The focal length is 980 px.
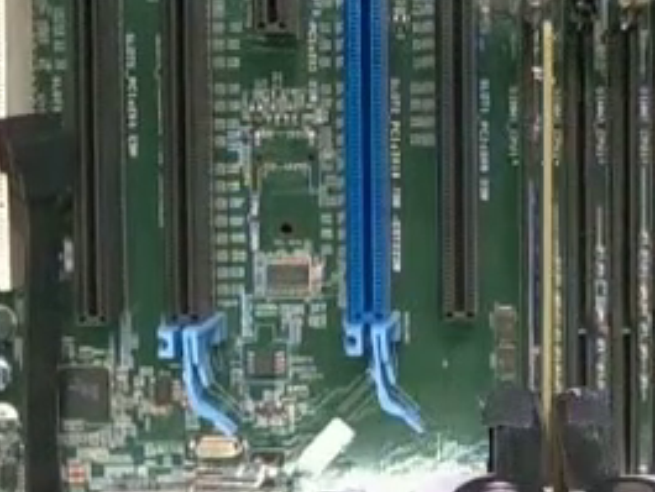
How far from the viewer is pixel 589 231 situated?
0.221m

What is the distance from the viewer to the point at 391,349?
0.228 metres

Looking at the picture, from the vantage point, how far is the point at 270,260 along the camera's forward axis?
23.4 centimetres

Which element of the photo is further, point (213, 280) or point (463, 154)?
point (213, 280)

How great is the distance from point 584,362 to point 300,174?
0.079m

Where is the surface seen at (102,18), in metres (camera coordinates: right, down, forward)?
(-0.051, -0.052, 0.228)

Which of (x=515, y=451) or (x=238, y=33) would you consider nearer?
(x=515, y=451)

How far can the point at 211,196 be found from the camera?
23.4 cm

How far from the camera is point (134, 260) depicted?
23.8 centimetres

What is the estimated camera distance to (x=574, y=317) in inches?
8.84

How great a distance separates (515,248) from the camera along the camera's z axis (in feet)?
0.741

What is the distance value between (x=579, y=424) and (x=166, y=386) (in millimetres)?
122

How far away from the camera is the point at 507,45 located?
0.219 meters

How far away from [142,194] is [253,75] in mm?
38

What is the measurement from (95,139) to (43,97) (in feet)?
0.064

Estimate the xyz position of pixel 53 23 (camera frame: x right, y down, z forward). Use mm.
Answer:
(-62, -52, 232)

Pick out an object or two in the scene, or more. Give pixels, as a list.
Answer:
- ram (549, 233)

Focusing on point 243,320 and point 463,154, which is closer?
point 463,154
